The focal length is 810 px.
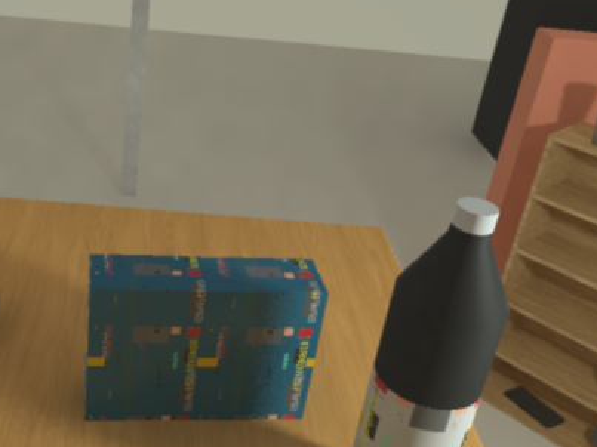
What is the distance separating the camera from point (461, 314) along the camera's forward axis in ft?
2.020

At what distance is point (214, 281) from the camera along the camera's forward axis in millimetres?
758

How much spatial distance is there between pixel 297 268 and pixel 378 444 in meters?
0.196

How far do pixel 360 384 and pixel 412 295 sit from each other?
0.313 metres

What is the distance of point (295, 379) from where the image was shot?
817 mm

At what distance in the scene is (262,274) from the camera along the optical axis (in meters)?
0.784

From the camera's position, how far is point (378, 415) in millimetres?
678

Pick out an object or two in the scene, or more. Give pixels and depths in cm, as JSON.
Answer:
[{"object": "box", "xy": [200, 336], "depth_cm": 76.6}, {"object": "bottle", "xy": [427, 381], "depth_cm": 64.0}]

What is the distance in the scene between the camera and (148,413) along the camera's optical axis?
797 mm

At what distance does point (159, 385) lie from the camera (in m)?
0.783

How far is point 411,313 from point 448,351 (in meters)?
0.039

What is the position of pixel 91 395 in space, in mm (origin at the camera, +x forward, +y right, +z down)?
(770, -200, 168)

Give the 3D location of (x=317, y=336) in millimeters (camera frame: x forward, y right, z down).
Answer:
(797, 18, 110)

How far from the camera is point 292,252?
1.160m
